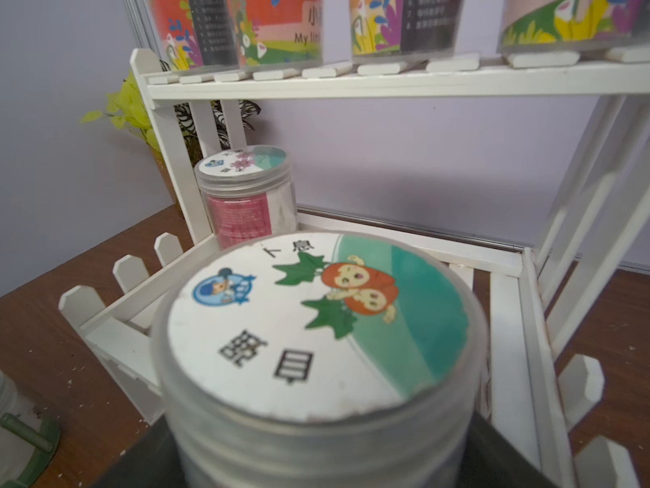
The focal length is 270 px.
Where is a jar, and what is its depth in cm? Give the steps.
Position in the image: (319, 339)
Edges: (153, 359), (484, 359)
Span in pixels = 484 - 153 = 331 px
Physical span ≈ 7.6 cm
Depth = focal length × physical span / span in pixels = 270 × 7.6 / 331 = 6.2 cm
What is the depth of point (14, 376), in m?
0.37
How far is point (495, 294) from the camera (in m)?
0.22
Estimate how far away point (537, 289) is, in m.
0.19
